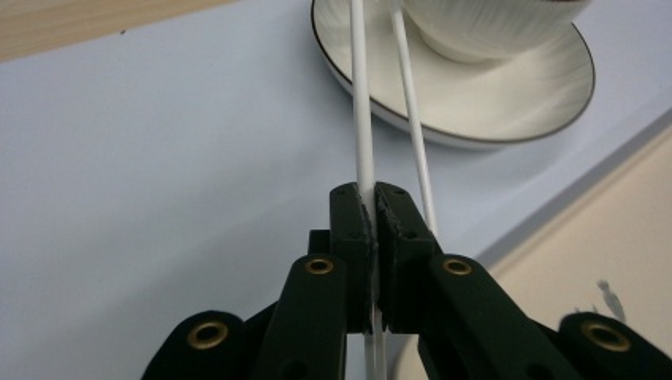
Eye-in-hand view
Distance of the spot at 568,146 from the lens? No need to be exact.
22 cm

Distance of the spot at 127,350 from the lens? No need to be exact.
14 cm

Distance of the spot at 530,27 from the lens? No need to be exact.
18 cm

